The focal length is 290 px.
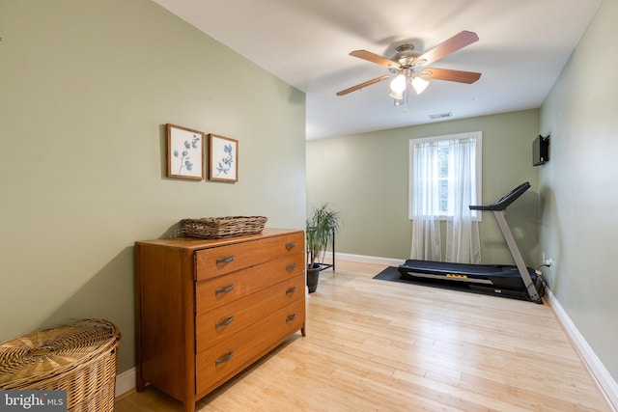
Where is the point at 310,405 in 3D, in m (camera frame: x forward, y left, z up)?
(1.59, -0.01, -1.10)

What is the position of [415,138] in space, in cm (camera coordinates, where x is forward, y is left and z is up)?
(480, -179, 113)

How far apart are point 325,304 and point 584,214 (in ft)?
7.78

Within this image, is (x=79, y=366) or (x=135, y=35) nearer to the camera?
(x=79, y=366)

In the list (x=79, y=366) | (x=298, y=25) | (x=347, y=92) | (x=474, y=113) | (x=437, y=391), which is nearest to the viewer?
(x=79, y=366)

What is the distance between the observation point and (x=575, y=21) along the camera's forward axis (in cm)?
202

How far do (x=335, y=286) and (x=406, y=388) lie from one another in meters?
2.15

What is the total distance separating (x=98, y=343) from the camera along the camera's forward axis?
1261 millimetres

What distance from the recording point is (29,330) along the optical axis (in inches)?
53.3

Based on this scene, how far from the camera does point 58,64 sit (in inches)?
56.4

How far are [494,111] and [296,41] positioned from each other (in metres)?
3.29

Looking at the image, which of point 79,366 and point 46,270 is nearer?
point 79,366

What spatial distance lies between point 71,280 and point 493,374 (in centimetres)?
256

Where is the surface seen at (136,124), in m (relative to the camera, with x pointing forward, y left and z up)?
(1.75, 1.05, 0.50)

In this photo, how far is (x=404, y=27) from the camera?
208 cm

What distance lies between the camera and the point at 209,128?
2.21 meters

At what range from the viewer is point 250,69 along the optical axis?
8.53 ft

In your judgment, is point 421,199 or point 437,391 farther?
point 421,199

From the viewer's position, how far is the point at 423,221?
4.70m

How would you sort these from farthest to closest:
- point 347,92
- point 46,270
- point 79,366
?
1. point 347,92
2. point 46,270
3. point 79,366

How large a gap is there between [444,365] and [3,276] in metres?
2.52

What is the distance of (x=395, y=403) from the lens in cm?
159

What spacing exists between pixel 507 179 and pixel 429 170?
107 cm
